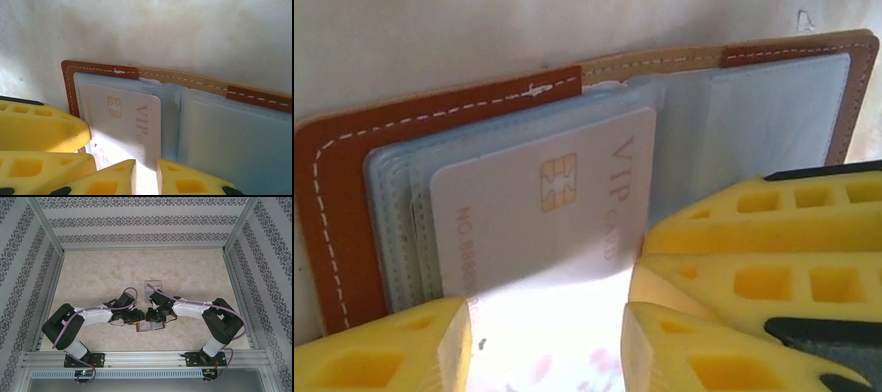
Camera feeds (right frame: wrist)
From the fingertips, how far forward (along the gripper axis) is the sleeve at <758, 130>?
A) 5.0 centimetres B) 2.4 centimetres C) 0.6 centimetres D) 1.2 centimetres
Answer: A) 5.0 centimetres
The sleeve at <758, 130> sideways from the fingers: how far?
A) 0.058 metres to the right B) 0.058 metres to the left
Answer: A) 0.058 metres to the right
